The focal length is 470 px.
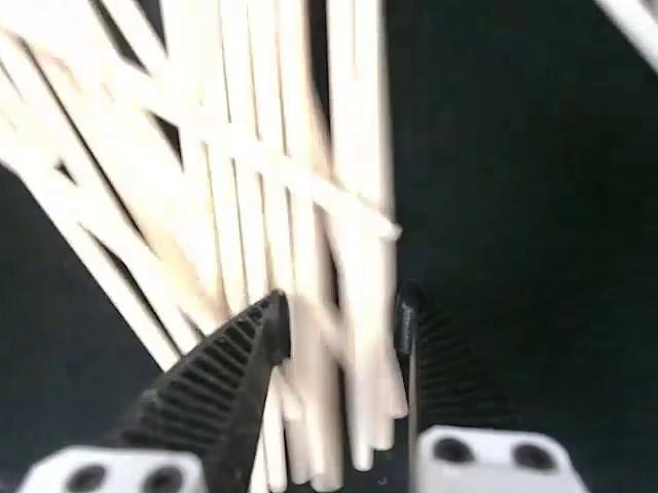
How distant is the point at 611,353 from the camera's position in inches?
5.58

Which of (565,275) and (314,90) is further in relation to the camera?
(565,275)

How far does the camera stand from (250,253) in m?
0.124

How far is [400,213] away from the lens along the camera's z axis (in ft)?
0.400

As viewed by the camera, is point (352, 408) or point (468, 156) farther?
point (352, 408)

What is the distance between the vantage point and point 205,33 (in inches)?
4.07

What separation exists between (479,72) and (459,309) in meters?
0.064

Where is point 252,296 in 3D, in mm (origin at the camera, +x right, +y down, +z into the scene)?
(-20, 16, 130)

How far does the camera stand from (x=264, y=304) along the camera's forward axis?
12.1cm

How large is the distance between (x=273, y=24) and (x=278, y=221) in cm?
4.6

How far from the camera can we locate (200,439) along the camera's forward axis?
0.084m

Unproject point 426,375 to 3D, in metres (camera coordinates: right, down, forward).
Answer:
(0.021, 0.027, 0.094)

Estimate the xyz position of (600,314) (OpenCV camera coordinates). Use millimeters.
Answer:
(80, 22, 136)

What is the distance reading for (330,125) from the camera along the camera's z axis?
0.367 feet

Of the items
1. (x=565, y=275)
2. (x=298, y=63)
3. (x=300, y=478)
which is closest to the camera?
(x=298, y=63)

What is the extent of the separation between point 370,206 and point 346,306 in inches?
1.18

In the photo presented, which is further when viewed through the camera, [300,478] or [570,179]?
[300,478]

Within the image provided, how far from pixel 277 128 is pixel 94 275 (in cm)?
6.5

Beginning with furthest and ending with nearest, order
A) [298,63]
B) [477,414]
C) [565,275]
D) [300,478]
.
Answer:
1. [300,478]
2. [565,275]
3. [298,63]
4. [477,414]

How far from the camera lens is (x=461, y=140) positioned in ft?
0.375

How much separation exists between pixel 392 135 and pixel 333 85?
0.018 metres

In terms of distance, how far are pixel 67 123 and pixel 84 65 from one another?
0.048 ft

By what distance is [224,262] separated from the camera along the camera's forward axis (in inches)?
4.95
